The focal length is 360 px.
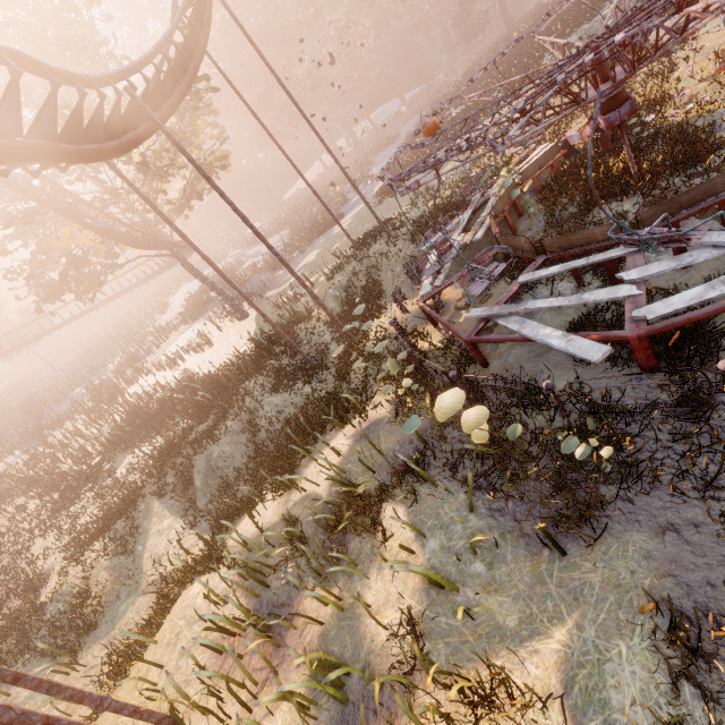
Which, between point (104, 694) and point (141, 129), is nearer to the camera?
point (104, 694)

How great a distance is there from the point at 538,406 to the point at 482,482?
5.50 feet

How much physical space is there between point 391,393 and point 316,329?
628 cm

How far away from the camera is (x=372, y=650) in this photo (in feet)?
18.2

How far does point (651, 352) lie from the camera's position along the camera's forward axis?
5.39 metres

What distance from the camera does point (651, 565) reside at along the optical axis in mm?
4152

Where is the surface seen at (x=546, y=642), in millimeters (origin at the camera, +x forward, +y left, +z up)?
(4254, -2160, -3290)

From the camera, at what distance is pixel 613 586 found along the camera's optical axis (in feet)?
14.0

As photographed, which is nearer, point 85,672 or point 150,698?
point 150,698

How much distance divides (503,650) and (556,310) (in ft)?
21.4

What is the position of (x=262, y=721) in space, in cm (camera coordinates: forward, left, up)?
(572, 158, -566)

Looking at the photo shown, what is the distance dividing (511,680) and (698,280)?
705cm

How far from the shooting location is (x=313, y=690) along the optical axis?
18.6 ft

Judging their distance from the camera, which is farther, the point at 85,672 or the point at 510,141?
the point at 85,672

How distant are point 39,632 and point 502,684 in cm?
1411

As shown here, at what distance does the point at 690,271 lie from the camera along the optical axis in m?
6.95

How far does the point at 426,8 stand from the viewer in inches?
2591

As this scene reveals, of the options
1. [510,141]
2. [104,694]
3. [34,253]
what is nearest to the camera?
[510,141]

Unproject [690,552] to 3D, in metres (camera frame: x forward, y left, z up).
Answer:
(4.01, -3.63, -2.10)

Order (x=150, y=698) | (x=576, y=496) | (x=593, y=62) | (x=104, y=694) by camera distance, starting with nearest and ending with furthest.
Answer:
(x=593, y=62) → (x=576, y=496) → (x=104, y=694) → (x=150, y=698)

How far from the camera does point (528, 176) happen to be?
1166 cm

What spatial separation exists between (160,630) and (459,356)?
32.3ft

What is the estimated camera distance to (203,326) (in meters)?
29.2
